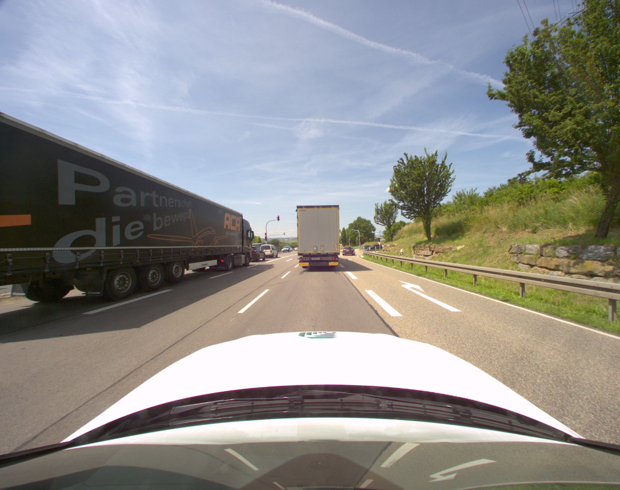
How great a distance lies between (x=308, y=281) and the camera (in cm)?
1022

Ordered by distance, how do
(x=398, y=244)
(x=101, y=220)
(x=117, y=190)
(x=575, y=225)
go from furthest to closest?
(x=398, y=244) > (x=575, y=225) > (x=117, y=190) > (x=101, y=220)

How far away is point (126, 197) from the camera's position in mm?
6883

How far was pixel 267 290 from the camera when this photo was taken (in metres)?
8.14

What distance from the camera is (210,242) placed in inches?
480

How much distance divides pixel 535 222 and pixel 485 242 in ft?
8.44

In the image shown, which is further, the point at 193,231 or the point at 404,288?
the point at 193,231

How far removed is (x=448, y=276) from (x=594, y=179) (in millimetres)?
5599

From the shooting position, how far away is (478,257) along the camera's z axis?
1252 centimetres

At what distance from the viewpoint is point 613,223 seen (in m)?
8.37

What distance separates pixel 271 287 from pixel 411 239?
67.1 ft

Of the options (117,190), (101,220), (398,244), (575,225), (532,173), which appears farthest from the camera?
(398,244)

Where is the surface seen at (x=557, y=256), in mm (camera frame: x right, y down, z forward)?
(7937, 413, 7561)

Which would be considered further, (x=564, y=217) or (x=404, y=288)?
(x=564, y=217)

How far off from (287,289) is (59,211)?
6175mm

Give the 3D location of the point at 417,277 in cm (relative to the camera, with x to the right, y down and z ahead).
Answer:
(502, 161, 1127)

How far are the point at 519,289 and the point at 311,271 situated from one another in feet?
31.4

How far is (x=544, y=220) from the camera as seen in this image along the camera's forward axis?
11.0m

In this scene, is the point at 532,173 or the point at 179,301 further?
the point at 532,173

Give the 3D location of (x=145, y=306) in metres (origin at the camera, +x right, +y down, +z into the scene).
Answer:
(-4.43, 1.63, 6.07)

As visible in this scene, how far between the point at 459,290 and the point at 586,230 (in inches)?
239

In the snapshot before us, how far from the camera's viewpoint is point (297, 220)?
533 inches

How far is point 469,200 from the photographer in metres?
20.9
